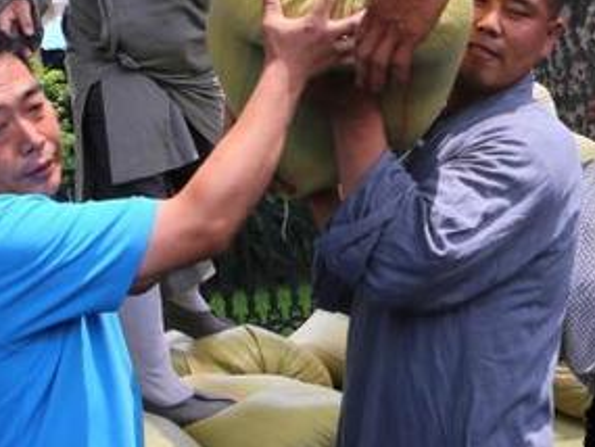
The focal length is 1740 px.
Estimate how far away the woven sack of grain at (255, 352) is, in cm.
436.3
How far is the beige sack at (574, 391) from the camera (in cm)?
427.3
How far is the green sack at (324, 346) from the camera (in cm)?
464.8
